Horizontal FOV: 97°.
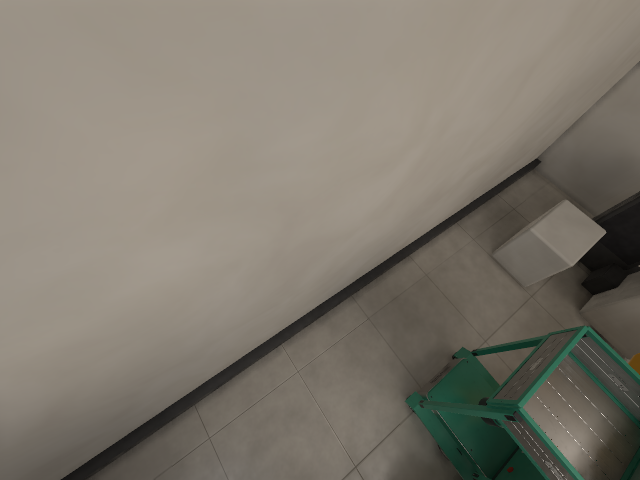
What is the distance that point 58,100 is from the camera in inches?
10.29

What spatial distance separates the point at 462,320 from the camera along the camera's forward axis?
81.72 inches

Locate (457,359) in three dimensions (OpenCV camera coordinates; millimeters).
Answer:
(867, 754, 1781)

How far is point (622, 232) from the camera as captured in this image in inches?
81.80

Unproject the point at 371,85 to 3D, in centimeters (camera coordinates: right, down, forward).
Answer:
(9.2, -27.6, 50.5)

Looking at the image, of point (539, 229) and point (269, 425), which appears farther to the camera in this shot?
point (539, 229)

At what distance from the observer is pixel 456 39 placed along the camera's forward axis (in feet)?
1.80

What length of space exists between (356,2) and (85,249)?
1.653 feet

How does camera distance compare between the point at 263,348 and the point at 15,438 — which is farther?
the point at 263,348

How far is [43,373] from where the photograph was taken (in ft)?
1.94

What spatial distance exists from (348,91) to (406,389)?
6.170ft

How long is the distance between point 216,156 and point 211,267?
0.33 m

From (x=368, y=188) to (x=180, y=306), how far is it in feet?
2.03

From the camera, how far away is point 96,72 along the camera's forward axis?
0.859 feet

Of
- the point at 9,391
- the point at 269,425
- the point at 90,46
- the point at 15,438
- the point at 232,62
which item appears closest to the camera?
the point at 90,46

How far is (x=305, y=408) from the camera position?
171.7 cm

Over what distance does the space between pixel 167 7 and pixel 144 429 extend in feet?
6.34

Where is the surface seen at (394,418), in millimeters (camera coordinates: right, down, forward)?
(459, 1099, 1738)

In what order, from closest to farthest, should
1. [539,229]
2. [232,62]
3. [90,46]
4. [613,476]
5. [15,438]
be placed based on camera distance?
1. [90,46]
2. [232,62]
3. [15,438]
4. [613,476]
5. [539,229]

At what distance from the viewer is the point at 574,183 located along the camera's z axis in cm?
269.2

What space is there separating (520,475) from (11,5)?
2.09 m

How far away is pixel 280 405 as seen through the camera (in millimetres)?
1712

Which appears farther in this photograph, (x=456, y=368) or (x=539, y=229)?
(x=539, y=229)
